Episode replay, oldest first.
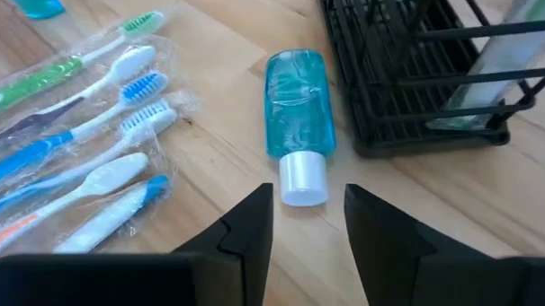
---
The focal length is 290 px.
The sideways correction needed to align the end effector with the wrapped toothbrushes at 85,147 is 12.8 cm left.
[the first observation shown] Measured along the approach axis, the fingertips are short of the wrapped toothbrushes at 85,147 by 6.7 cm.
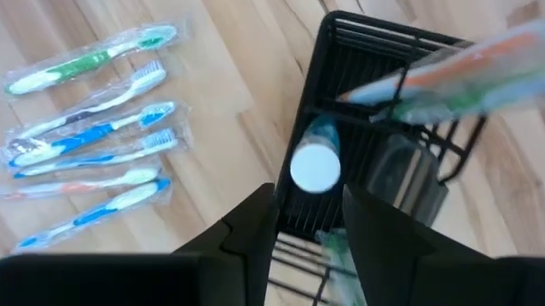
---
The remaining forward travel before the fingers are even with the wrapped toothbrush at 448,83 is 1.5 cm.
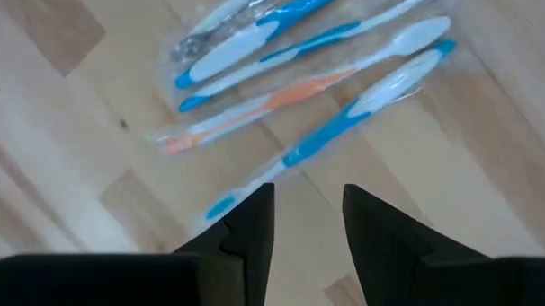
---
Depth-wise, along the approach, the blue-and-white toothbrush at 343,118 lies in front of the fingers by 7.4 cm.
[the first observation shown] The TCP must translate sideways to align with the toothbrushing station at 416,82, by 4.0 cm right.
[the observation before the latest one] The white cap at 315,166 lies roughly 2.4 cm from the fingertips.
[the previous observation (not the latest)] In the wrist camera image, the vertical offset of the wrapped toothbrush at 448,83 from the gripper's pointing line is 3.9 cm up.
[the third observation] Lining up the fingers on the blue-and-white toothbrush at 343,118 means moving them 2.6 cm right and 0.9 cm up.
